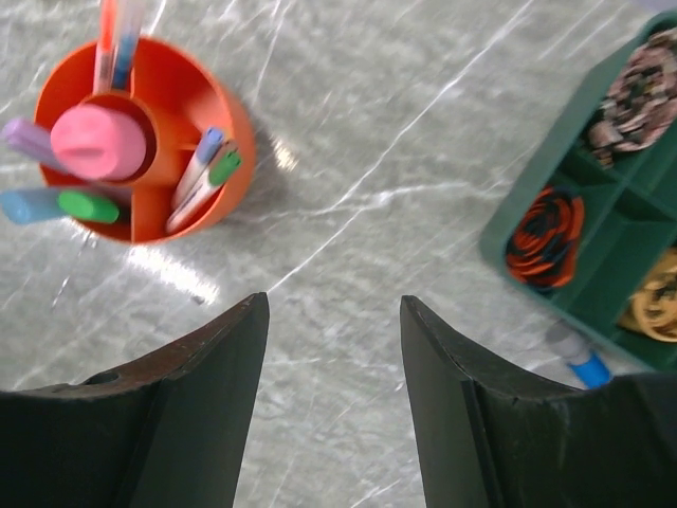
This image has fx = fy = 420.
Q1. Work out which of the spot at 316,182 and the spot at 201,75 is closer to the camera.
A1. The spot at 201,75

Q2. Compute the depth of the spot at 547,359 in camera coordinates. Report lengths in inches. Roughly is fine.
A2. 16 in

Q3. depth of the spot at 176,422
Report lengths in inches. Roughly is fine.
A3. 3 in

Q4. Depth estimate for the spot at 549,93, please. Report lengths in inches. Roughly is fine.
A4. 15 in

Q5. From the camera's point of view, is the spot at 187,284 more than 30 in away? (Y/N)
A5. N

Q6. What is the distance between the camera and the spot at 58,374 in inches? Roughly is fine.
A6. 16 in

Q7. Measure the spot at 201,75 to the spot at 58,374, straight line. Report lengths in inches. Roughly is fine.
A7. 13 in

